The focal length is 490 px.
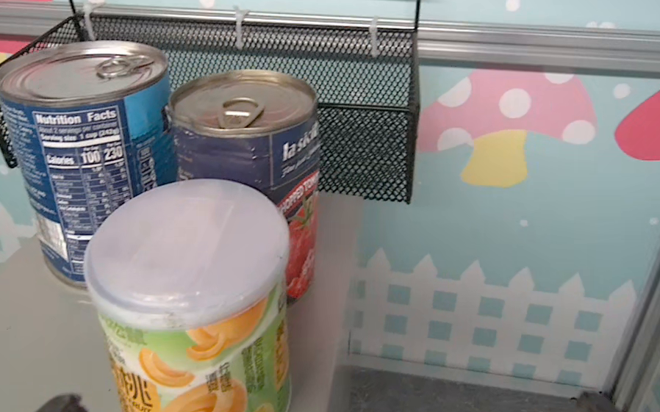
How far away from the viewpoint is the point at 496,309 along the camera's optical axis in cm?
66.5

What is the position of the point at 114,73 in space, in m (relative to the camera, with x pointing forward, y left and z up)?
(0.252, 0.113, 0.066)

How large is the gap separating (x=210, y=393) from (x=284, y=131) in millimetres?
105

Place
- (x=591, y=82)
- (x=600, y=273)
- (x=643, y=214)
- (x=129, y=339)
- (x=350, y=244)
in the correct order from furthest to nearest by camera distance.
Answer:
(x=600, y=273)
(x=643, y=214)
(x=591, y=82)
(x=350, y=244)
(x=129, y=339)

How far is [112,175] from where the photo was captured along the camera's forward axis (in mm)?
252

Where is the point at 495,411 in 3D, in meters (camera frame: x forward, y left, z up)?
(0.650, -0.207, -0.237)

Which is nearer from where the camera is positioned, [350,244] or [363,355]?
[350,244]

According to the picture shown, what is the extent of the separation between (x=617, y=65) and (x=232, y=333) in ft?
1.48

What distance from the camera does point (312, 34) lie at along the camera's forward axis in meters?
0.47

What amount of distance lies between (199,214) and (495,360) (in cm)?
61.4

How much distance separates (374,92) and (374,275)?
25.2 cm

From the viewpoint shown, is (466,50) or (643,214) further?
(643,214)

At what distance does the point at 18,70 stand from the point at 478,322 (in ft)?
1.96

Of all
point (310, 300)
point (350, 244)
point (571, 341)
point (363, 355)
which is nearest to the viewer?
point (310, 300)

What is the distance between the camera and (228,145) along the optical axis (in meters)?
0.22

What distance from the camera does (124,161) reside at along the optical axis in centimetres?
25.1

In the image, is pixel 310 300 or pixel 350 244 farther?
pixel 350 244

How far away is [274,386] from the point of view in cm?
21.4

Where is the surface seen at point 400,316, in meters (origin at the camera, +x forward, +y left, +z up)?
(0.695, -0.096, -0.137)

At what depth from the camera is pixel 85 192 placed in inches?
9.92

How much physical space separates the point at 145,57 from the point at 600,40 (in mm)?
406

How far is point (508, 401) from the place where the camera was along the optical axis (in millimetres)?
660

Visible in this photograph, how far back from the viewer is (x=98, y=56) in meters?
0.27
